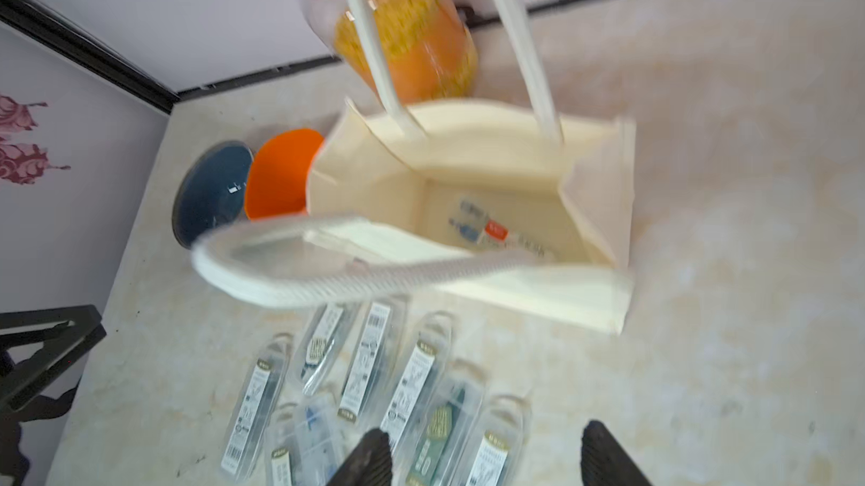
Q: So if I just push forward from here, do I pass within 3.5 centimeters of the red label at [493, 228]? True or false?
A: false
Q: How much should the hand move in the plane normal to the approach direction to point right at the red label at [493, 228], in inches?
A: right: 0.2 and down: 2.4
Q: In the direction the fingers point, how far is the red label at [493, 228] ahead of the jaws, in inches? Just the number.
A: 10.5
